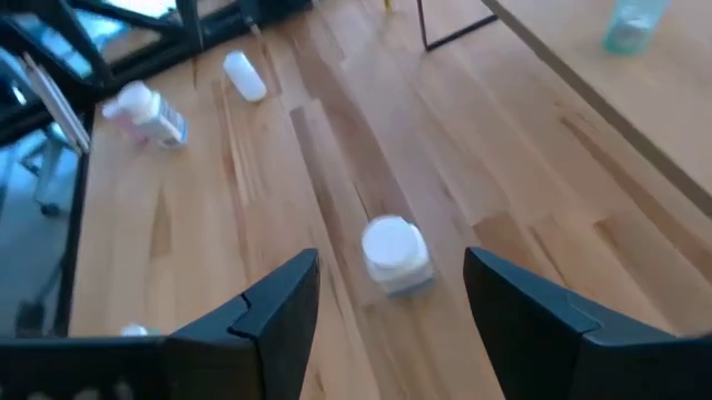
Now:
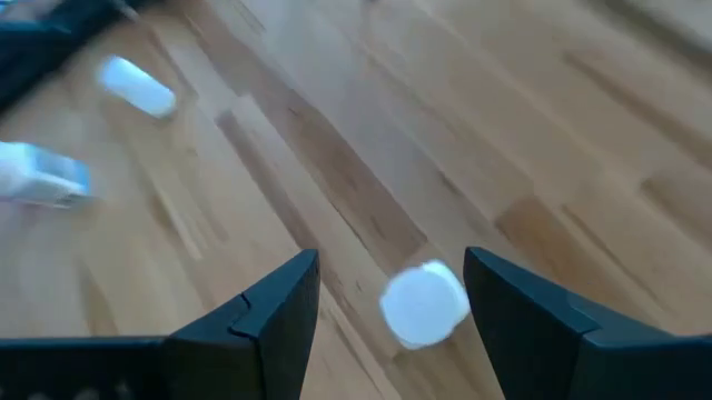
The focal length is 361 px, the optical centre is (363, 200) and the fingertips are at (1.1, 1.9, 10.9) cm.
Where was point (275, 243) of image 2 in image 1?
[304, 205]
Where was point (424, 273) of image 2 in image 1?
[398, 220]
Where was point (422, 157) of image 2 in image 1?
[432, 168]
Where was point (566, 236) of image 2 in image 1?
[526, 248]
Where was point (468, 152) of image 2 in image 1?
[468, 172]
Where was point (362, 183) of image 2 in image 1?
[381, 176]
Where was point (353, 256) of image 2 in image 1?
[358, 225]
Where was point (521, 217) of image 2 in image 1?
[494, 226]
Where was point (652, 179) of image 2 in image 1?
[606, 221]
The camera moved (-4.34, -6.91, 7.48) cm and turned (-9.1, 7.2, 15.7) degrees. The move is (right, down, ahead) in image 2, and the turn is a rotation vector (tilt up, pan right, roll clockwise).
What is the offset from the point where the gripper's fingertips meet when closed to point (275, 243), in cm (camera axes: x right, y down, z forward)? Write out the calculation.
In image 1: (304, 205)
Lens distortion: small
With the camera's turn undone = (304, 205) rotated by (9.1, -7.2, -15.7) degrees = (252, 170)
Disparity in y = 170 − 243 = -73 px
Pixels from centre = 170 − 200 = -30 px
Depth = (focal length × move down − pixels from centre × move ahead) ÷ disparity = (361 × (-6.91) − (-30) × 7.48) ÷ (-73) = (-2494.51 − (-224.4)) ÷ (-73) = -2270.11 ÷ (-73) = 31.1 cm
Right of the camera = (x − centre x) × depth ÷ focal length = (275 − 363) × 31.1 ÷ 361 = -7.6 cm
Down from the camera = (y − centre y) × depth ÷ focal length = (243 − 200) × 31.1 ÷ 361 = 3.7 cm
From the fingertips = (right, down, depth) − fingertips = (-7.6, 3.7, 31.1) − (1.1, 1.9, 10.9) = (-8.7, 1.8, 20.2) cm
Would closing now pinch that exact spot? no
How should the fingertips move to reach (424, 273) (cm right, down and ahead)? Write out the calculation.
In image 1: (398, 220)
Lens distortion: small
With the camera's turn undone = (398, 220) rotated by (9.1, -7.2, -15.7) degrees = (349, 159)
Disparity in y = 159 − 273 = -114 px
Pixels from centre = 159 − 200 = -41 px
Depth = (focal length × move down − pixels from centre × move ahead) ÷ disparity = (361 × (-6.91) − (-41) × 7.48) ÷ (-114) = (-2494.51 − (-306.68)) ÷ (-114) = -2187.83 ÷ (-114) = 19.2 cm
Right of the camera = (x − centre x) × depth ÷ focal length = (424 − 363) × 19.2 ÷ 361 = 3.2 cm
Down from the camera = (y − centre y) × depth ÷ focal length = (273 − 200) × 19.2 ÷ 361 = 3.9 cm
From the fingertips = (right, down, depth) − fingertips = (3.2, 3.9, 19.2) − (1.1, 1.9, 10.9) = (2.1, 2.0, 8.3) cm
Would closing now pinch that exact spot? no
